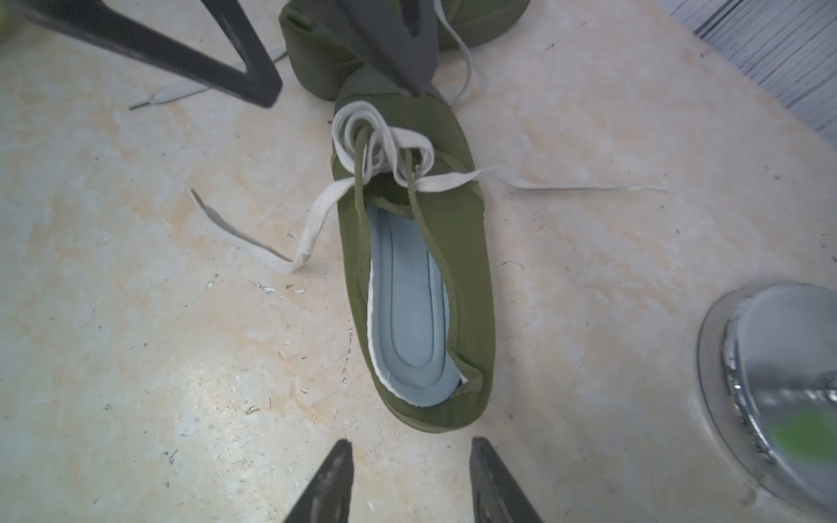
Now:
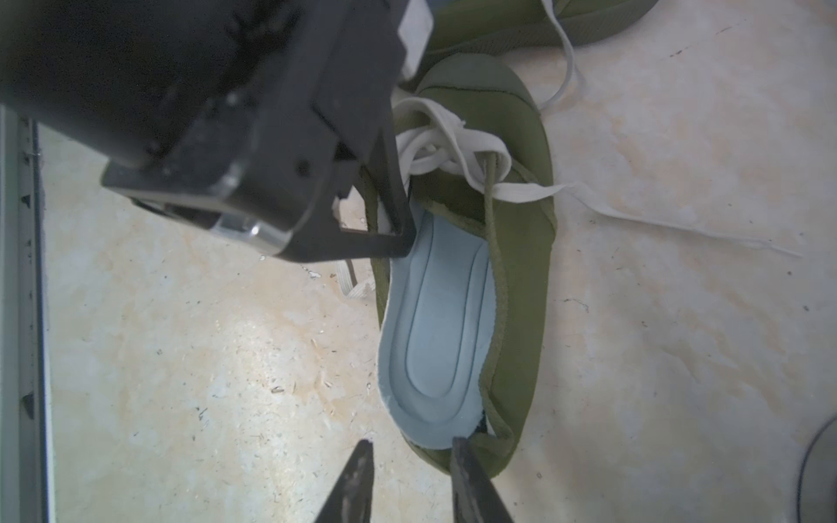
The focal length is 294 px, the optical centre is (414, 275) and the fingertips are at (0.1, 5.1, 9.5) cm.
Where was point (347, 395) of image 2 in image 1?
[325, 396]
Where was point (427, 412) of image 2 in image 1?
[419, 379]
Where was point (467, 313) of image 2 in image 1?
[432, 291]
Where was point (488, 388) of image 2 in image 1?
[454, 350]
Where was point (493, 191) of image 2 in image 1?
[416, 185]
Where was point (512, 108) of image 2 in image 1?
[427, 106]
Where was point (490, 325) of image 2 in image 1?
[446, 298]
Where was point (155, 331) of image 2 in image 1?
[98, 387]
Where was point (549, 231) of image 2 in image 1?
[479, 207]
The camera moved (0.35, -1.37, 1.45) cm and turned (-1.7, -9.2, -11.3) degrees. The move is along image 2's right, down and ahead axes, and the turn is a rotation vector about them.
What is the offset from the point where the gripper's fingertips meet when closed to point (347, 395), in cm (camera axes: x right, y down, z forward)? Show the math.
Match in image 1: (325, 396)
Lens distortion: small
Corrected for the turn = (325, 396) rotated by (1.7, 9.2, 11.3) degrees = (355, 367)
Disparity in y = 367 - 395 = -28 px
Pixels from centre = 367 - 275 = 92 px
Depth = (focal length * move down - pixels from centre * move ahead) / disparity = (294 * (-1.37) - 92 * 1.45) / (-28) = (-402.78 - 133.4) / (-28) = -536.18 / (-28) = 19.1 cm
Right of the camera ≈ -4.3 cm
Down from the camera ≈ 7.3 cm
Offset = (right, down, depth) - fingertips = (-4.3, 7.3, 19.1) - (0.1, 5.1, 9.5) = (-4.4, 2.2, 9.6) cm
Would closing now pinch that exact spot? no
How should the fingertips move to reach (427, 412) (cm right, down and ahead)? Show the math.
Match in image 1: (419, 379)
Lens distortion: small
Corrected for the turn = (419, 379) rotated by (1.7, 9.2, 11.3) degrees = (446, 374)
Disparity in y = 374 - 412 = -38 px
Pixels from centre = 374 - 275 = 99 px
Depth = (focal length * move down - pixels from centre * move ahead) / disparity = (294 * (-1.37) - 99 * 1.45) / (-38) = (-402.78 - 143.55) / (-38) = -546.33 / (-38) = 14.4 cm
Right of the camera ≈ 0.7 cm
Down from the camera ≈ 6.2 cm
Offset = (right, down, depth) - fingertips = (0.7, 6.2, 14.4) - (0.1, 5.1, 9.5) = (0.6, 1.1, 4.9) cm
Would closing now pinch that exact spot? no
